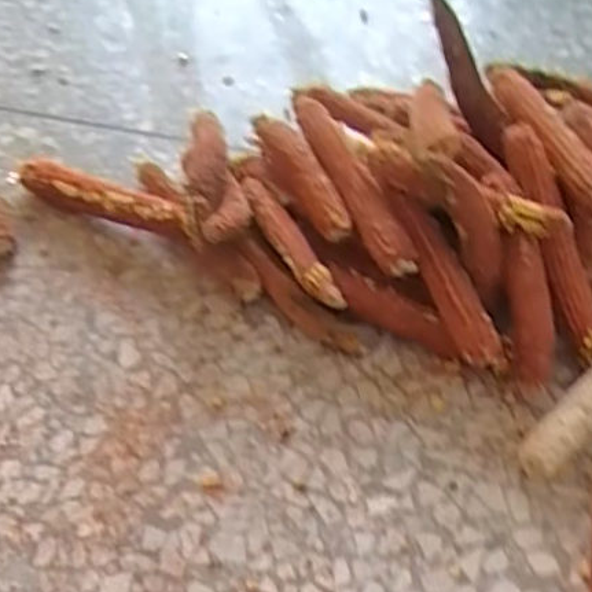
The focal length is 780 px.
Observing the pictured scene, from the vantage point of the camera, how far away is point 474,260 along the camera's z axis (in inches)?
23.27

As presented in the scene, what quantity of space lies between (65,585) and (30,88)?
643mm

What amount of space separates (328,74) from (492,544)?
638mm

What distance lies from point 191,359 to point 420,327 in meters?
0.187

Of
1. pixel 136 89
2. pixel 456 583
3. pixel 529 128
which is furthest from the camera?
pixel 136 89

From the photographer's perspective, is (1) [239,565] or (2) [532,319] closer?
(1) [239,565]

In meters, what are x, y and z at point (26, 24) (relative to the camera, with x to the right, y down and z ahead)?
(-0.352, -0.354, 1.087)

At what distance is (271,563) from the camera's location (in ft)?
1.677

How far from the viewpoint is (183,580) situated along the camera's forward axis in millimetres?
506

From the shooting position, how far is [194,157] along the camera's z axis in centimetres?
68.6

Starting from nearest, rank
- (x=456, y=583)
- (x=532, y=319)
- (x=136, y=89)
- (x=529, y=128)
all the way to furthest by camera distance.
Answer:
(x=456, y=583) → (x=532, y=319) → (x=529, y=128) → (x=136, y=89)

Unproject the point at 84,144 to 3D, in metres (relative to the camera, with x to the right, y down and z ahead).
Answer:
(-0.222, -0.157, 0.857)

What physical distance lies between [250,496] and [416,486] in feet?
0.388

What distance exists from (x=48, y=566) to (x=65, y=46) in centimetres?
70.0

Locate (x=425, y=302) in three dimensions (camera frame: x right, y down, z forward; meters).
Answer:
(0.103, 0.006, 0.618)

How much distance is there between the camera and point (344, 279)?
0.627 meters

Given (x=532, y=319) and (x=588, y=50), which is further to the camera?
(x=588, y=50)

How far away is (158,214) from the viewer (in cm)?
70.1

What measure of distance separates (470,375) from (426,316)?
0.191 feet

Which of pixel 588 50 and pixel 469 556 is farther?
pixel 588 50

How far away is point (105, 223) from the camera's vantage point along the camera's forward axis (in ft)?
2.455

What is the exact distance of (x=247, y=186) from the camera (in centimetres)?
69.6

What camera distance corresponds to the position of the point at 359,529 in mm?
523
